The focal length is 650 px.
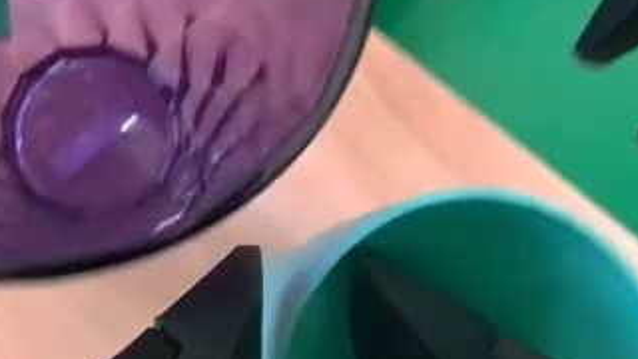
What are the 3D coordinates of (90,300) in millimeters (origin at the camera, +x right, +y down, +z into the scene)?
(-78, 41, 215)

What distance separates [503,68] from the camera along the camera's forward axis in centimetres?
30.3

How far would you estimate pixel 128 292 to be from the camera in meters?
0.22

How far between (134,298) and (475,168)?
0.14 metres

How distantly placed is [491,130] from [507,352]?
0.681 feet

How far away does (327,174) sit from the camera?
9.95 inches

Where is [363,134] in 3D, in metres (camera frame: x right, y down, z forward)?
(0.017, -0.018, 0.259)

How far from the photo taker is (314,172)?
0.25 meters

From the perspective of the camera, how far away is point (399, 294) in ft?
0.29

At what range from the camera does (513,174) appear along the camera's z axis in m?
0.27

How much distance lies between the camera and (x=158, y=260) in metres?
0.23

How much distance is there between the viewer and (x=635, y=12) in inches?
6.48

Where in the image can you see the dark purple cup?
(4, 16)

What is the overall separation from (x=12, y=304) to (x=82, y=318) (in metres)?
0.02
